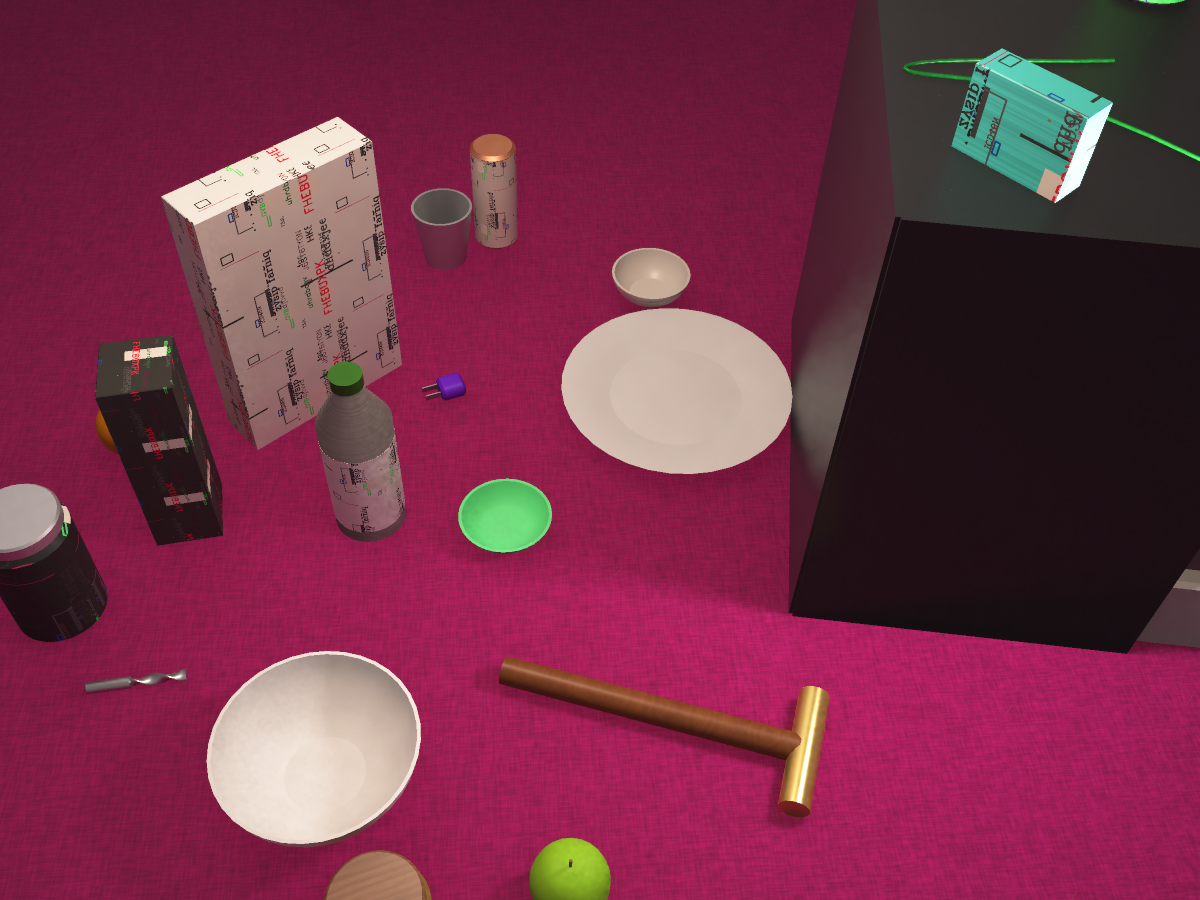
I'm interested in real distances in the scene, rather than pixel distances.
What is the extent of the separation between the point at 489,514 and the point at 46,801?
0.458 m

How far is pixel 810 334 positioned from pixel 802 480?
0.515 feet

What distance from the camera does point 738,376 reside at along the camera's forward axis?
130.5 cm

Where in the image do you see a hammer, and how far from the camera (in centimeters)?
(697, 722), 100.3 centimeters

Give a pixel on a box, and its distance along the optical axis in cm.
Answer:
(288, 275), 111.1 cm

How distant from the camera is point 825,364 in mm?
1031

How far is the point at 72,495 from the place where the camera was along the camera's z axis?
46.21 inches

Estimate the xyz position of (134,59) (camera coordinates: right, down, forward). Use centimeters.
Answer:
(-67.3, -56.4, 170.4)

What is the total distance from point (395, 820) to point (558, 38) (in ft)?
4.054

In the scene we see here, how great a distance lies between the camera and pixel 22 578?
38.72 inches

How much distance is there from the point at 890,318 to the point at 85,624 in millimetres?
749

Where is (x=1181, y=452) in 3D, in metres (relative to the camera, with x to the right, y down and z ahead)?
(0.437, 0.002, 0.887)

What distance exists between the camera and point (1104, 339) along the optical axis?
2.669 feet

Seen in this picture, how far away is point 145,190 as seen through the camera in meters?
1.502

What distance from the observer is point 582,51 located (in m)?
1.755

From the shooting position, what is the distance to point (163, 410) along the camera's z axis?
39.69 inches

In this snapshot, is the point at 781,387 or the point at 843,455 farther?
the point at 781,387

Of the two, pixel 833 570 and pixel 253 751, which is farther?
pixel 833 570

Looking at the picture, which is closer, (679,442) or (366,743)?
(366,743)
